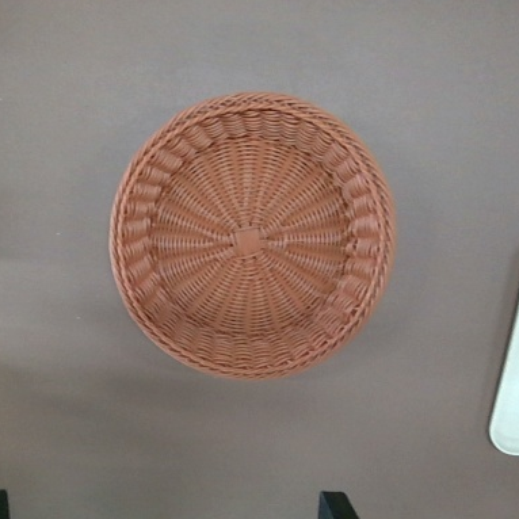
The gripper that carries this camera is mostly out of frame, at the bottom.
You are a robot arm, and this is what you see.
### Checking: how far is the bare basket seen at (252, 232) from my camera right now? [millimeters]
579 mm

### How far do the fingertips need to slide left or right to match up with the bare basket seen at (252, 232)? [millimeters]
right by 65 mm

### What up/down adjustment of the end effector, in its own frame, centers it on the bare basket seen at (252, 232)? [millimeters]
up by 90 mm

